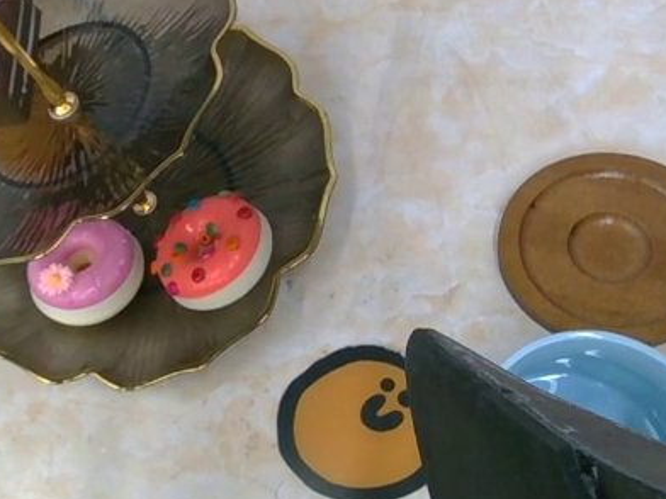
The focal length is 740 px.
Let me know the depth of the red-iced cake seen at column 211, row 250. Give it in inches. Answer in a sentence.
In this image, the depth of the red-iced cake seen at column 211, row 250 is roughly 15.6 in.
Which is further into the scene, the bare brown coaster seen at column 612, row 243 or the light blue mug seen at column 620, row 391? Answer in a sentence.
Of the bare brown coaster seen at column 612, row 243 and the light blue mug seen at column 620, row 391, the one farther from the camera is the bare brown coaster.
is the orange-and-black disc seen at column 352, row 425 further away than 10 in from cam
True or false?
true
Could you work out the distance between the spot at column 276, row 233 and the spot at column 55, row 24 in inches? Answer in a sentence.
The spot at column 276, row 233 and the spot at column 55, row 24 sit about 6.4 in from each other.
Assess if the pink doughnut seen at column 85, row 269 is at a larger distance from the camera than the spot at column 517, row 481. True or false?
true
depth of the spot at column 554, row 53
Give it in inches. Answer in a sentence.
The camera sees the spot at column 554, row 53 at a depth of 18.6 in.
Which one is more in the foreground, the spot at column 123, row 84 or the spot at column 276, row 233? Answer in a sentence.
Of the spot at column 276, row 233 and the spot at column 123, row 84, the one nearer the lens is the spot at column 123, row 84.
